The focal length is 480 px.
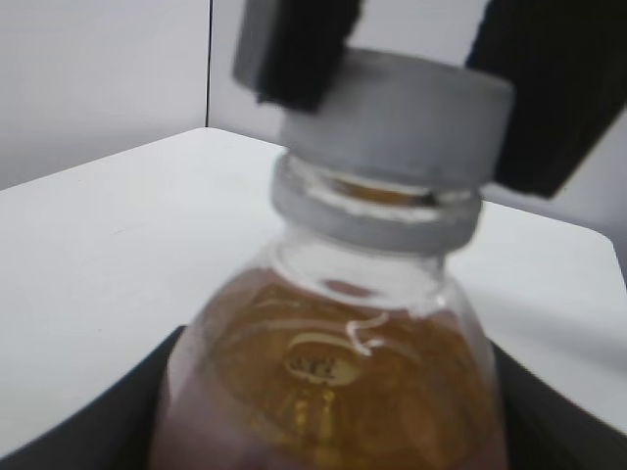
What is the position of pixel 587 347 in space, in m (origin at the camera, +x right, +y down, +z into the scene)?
(0.187, 0.087, 0.335)

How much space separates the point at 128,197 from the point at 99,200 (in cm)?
2.4

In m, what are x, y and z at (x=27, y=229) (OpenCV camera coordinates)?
(-0.211, 0.006, 0.354)

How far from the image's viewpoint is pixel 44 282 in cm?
31.0

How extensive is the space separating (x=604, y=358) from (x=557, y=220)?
250 mm

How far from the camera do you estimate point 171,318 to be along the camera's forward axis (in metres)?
0.304

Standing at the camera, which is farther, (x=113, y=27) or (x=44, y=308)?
(x=113, y=27)

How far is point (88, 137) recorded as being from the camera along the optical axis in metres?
0.531

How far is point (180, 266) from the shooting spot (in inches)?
13.94

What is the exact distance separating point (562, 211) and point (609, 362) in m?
0.251

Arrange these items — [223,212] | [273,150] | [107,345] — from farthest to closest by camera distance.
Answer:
[273,150] > [223,212] > [107,345]

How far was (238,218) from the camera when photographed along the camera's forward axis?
437 mm

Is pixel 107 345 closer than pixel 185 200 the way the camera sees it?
Yes

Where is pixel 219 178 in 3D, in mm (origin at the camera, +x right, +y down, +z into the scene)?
(-101, -45, 505)

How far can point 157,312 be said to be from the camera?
0.306m

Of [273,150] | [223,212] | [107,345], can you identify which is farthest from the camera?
[273,150]

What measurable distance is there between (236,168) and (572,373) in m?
0.375

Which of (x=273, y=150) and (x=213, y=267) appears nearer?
(x=213, y=267)

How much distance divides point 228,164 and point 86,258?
0.233 m

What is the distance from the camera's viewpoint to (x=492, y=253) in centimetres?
43.3

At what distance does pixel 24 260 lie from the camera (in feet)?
1.065

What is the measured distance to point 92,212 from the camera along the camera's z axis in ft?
1.289

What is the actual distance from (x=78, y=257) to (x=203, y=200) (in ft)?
0.450
